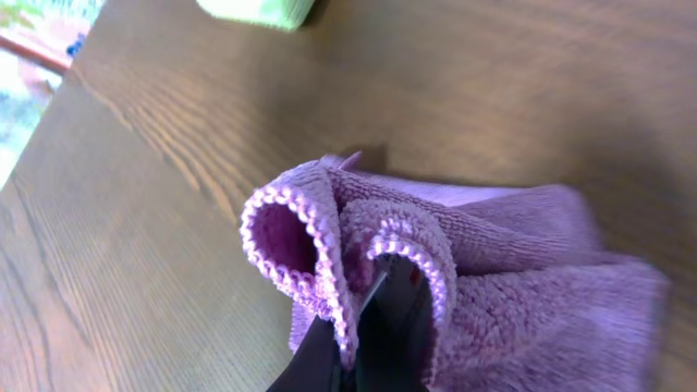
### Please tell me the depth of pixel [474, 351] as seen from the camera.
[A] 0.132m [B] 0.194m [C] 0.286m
[A]

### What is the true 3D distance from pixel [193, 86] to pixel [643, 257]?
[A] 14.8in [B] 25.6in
[A]

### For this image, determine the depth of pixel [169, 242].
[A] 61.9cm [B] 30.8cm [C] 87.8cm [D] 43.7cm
[B]

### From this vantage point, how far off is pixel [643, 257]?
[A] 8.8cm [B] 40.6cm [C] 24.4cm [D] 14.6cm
[D]

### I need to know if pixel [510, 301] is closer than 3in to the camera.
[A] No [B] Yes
[A]

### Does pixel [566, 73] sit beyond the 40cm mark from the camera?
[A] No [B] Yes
[A]

